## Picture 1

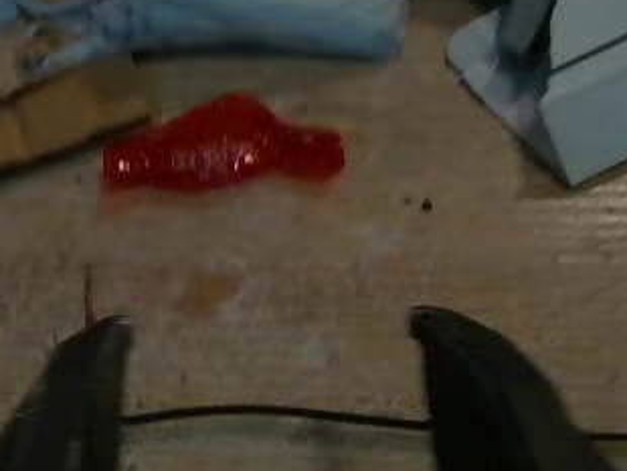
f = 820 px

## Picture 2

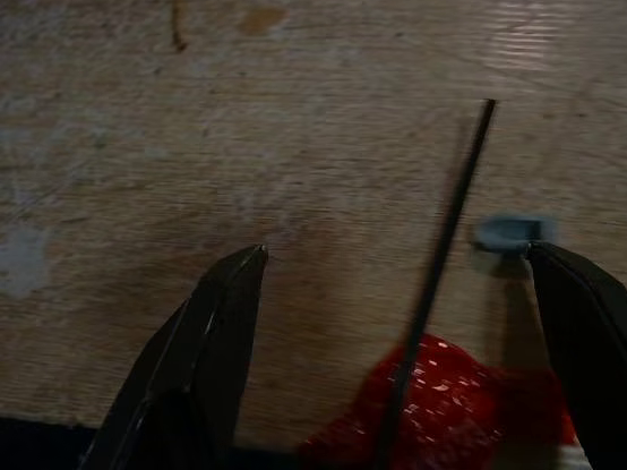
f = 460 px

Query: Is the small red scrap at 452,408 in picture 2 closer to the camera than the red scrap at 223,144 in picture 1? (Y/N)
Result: Y
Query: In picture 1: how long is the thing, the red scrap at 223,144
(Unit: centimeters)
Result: roughly 6.1 cm
